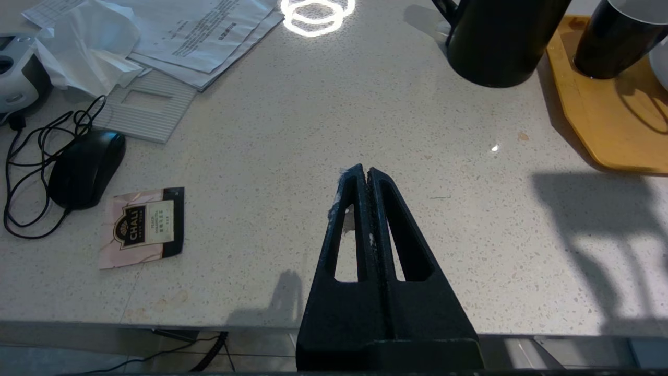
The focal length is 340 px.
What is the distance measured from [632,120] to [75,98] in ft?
2.522

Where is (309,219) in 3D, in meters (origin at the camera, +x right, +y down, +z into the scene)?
(-0.028, 0.031, 0.383)

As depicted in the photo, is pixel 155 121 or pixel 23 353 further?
pixel 23 353

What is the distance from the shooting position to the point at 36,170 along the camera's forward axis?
1.392 feet

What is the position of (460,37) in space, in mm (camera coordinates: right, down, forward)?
(176, -217, 467)

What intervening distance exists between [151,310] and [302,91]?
33.3 centimetres

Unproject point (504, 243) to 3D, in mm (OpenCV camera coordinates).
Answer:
(186, 55, 365)

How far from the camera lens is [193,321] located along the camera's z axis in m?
0.333

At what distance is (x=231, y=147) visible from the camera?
1.427 ft

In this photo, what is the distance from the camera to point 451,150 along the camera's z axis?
428 mm

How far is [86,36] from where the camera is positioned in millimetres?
490

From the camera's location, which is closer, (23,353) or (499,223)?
(499,223)

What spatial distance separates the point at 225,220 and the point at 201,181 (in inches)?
2.56

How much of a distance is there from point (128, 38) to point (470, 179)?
547mm

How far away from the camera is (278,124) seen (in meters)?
0.452

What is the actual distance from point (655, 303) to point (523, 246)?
13.0cm

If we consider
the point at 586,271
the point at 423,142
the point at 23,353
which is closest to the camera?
the point at 586,271

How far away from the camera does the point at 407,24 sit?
558 mm

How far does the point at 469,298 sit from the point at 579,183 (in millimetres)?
207

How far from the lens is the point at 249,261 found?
36.0cm

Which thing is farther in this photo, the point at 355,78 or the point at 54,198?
the point at 355,78

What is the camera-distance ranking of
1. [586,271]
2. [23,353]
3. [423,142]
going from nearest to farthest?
[586,271] → [423,142] → [23,353]

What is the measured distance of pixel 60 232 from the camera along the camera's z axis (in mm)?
384
